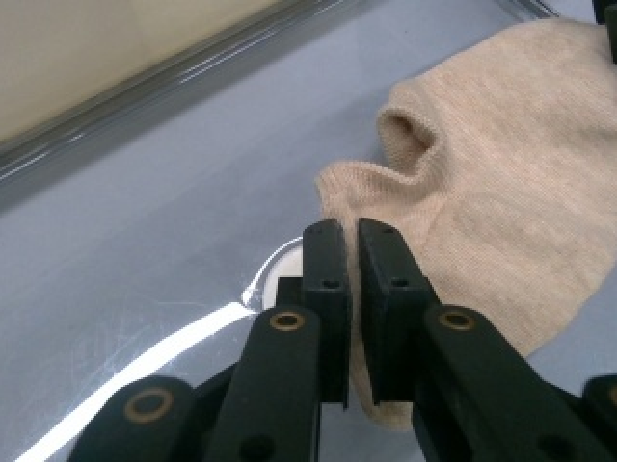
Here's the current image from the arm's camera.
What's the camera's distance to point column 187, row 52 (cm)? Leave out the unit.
15.1
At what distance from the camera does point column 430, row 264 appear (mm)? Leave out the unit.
104
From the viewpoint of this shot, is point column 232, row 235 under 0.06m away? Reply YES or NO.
NO
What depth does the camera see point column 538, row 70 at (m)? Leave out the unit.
0.137
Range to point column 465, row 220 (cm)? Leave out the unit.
11.0
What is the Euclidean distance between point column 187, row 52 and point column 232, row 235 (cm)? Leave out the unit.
7.2
